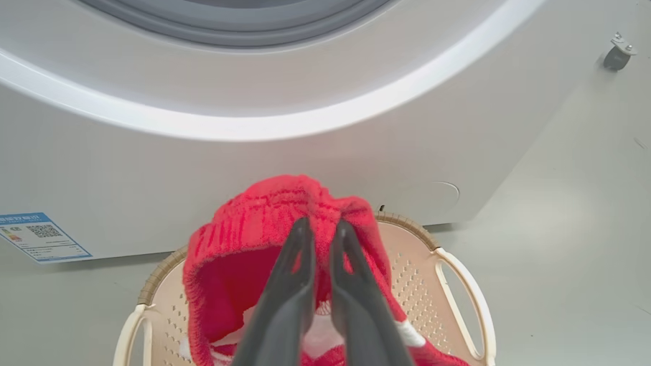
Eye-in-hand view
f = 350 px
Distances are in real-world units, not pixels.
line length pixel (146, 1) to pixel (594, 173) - 68.7 cm
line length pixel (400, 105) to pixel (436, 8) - 7.2 cm
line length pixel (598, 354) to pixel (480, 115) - 33.8 cm
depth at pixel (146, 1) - 20.4 cm
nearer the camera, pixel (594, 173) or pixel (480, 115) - pixel (480, 115)
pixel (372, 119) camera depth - 28.2 cm
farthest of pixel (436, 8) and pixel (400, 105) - pixel (400, 105)
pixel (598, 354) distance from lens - 40.8 cm
